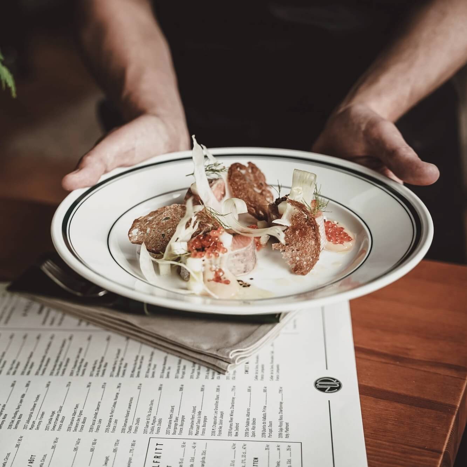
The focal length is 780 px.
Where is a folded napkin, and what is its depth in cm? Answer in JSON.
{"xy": [165, 325], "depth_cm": 55.9}
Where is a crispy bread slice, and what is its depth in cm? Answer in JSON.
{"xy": [165, 226], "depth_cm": 55.4}
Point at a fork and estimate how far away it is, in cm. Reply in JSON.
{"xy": [71, 280], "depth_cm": 60.3}
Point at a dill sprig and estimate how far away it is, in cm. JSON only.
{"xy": [213, 169], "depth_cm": 62.1}
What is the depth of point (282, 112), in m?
0.827
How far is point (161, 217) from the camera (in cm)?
55.8
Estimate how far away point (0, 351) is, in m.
0.564
